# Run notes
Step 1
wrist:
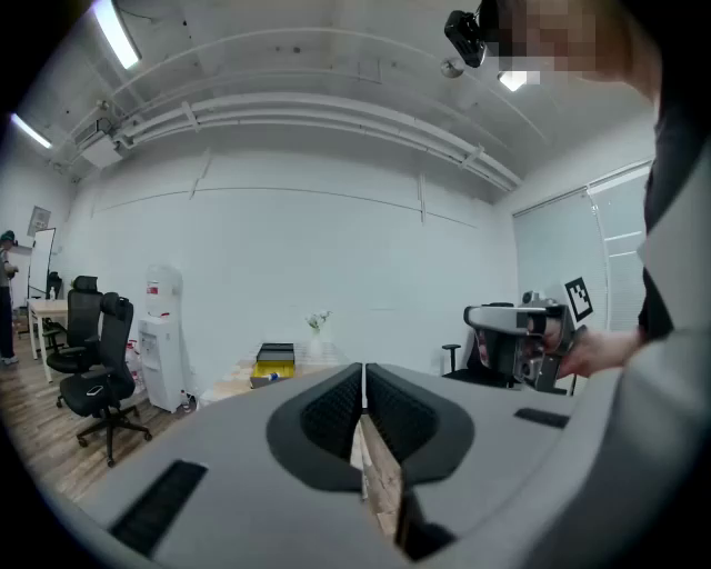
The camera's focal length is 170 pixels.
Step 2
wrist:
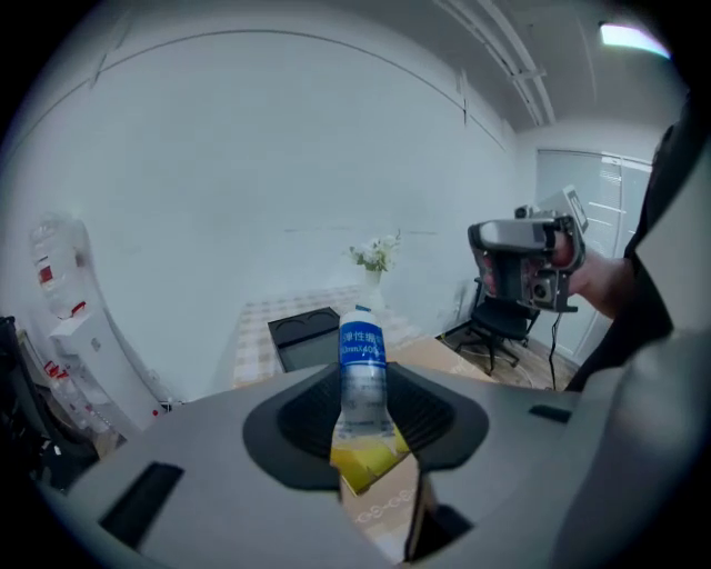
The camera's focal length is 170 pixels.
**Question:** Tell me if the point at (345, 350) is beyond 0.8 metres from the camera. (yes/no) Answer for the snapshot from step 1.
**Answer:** yes

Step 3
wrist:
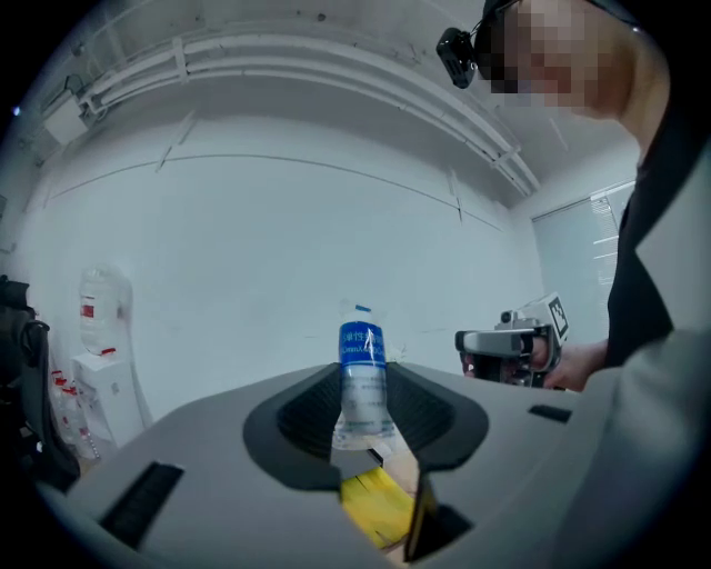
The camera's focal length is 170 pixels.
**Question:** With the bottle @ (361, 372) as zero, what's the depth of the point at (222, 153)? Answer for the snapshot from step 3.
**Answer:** Depth-wise, the point at (222, 153) exceeds the bottle @ (361, 372) by 0.67 metres.

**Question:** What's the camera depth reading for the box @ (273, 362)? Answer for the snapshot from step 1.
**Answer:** From the lens, the box @ (273, 362) is about 0.80 metres away.

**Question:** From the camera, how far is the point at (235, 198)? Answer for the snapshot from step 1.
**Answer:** Along the camera's viewing axis, the point at (235, 198) is 1.32 metres out.

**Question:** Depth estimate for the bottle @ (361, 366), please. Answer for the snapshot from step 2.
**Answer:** Relative to the camera, the bottle @ (361, 366) sits at a depth of 0.11 metres.

